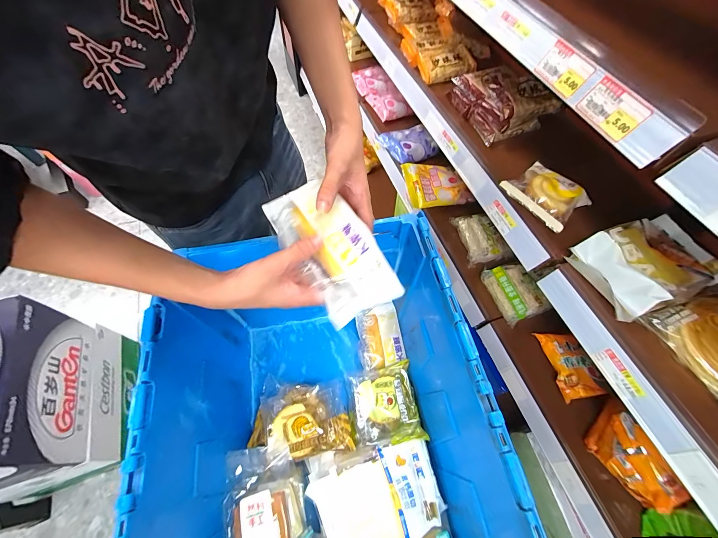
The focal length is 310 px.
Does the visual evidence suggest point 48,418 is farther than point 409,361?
Yes

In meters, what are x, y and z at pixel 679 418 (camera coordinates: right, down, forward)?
(0.399, 0.187, 0.380)

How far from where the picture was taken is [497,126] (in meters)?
0.588

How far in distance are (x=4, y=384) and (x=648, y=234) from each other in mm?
1239

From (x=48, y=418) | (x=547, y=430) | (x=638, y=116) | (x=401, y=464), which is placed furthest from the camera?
(x=48, y=418)

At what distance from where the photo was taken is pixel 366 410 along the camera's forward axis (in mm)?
555

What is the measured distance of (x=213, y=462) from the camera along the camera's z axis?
0.456m

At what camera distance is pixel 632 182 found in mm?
588

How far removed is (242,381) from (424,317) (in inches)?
14.99

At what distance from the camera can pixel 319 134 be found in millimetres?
1790

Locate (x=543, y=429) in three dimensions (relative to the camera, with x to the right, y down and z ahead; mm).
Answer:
(382, 332, 631)

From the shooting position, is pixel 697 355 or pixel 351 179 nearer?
pixel 351 179

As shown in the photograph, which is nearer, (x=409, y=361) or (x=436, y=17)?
(x=409, y=361)

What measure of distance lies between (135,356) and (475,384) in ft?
3.919

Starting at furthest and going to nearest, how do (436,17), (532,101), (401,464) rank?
(436,17), (532,101), (401,464)

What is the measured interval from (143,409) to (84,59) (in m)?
0.346

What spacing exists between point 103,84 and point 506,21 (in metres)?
0.499

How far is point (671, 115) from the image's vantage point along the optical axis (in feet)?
0.985

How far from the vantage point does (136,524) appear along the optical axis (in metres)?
0.307

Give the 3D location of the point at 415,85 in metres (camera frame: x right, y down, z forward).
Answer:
(0.135, -0.434, 0.721)

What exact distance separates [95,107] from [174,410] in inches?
14.17

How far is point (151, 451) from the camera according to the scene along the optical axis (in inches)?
13.58

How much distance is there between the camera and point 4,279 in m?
1.248
